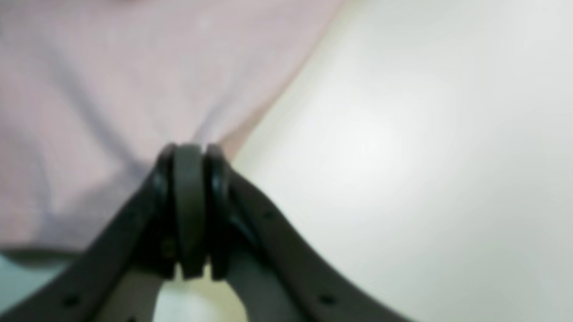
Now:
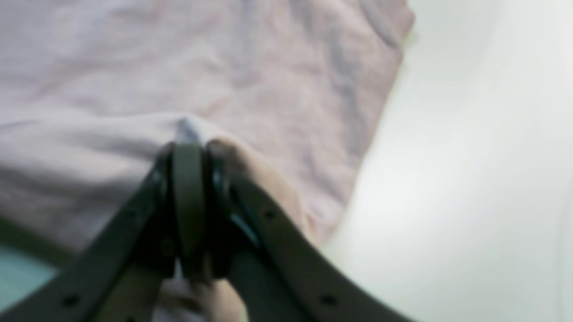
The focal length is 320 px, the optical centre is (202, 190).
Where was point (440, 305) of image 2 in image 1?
[489, 292]
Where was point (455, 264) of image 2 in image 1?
[505, 243]
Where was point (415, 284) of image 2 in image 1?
[462, 269]
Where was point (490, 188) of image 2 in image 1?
[545, 151]
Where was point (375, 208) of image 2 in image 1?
[418, 179]
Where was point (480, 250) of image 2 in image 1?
[532, 226]
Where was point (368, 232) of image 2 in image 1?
[410, 209]
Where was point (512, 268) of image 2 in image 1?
[563, 244]
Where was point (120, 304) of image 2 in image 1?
on the gripper
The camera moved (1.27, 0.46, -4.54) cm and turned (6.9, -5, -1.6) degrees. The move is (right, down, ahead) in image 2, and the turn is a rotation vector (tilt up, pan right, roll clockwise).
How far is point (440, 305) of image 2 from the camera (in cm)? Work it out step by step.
In image 1: (489, 292)
Lens distortion: small
Corrected for the turn = (489, 292) rotated by (-6.9, 5, 1.6) degrees = (557, 358)
Disparity in x = 557 - 440 = 117 px
Pixels from centre = 557 - 202 = 355 px
Depth = (focal length * move right - pixels from centre * move ahead) / disparity = (320 * 1.27 - 355 * (-4.54)) / 117 = (406.4 - (-1611.7)) / 117 = 2018.1 / 117 = 17.2 cm
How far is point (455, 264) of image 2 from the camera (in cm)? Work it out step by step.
In image 1: (505, 243)
Lens distortion: small
Corrected for the turn = (505, 243) rotated by (-6.9, 5, 1.6) degrees = (572, 301)
Disparity in x = 572 - 455 = 117 px
Pixels from centre = 572 - 202 = 370 px
Depth = (focal length * move right - pixels from centre * move ahead) / disparity = (320 * 1.27 - 370 * (-4.54)) / 117 = (406.4 - (-1679.8)) / 117 = 2086.2 / 117 = 17.8 cm
